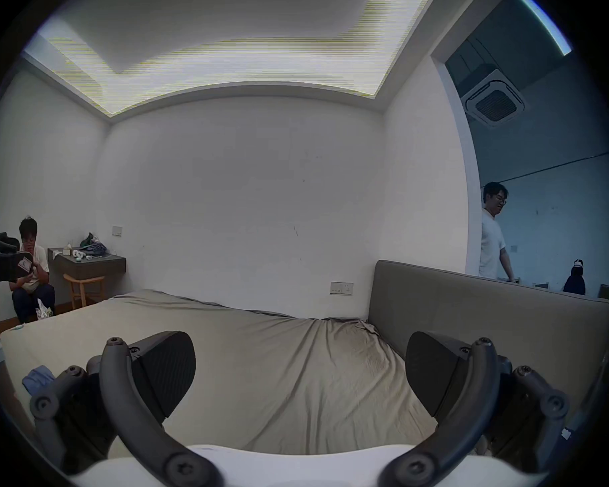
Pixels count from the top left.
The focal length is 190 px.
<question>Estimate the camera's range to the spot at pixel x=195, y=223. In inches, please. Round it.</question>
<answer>53</answer>
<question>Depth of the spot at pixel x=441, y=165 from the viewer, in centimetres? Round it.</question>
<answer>76</answer>
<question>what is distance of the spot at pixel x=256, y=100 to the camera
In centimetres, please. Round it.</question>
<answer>137</answer>
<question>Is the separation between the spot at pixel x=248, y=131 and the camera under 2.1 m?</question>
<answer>Yep</answer>
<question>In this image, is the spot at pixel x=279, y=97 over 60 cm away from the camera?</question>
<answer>Yep</answer>
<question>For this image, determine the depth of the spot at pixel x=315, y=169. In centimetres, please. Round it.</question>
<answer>140</answer>
